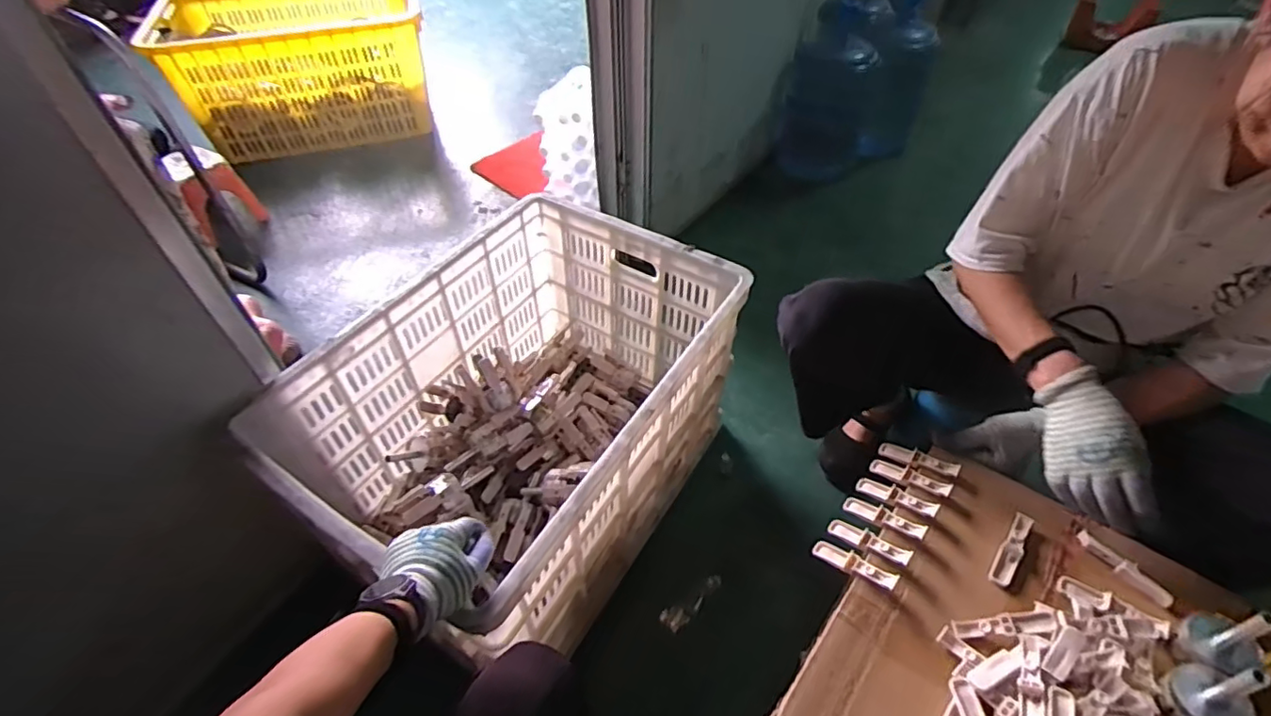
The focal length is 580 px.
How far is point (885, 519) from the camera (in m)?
0.735
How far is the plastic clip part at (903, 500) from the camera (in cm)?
76.1
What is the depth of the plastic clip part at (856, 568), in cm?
70.3
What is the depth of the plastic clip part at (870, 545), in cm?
72.0
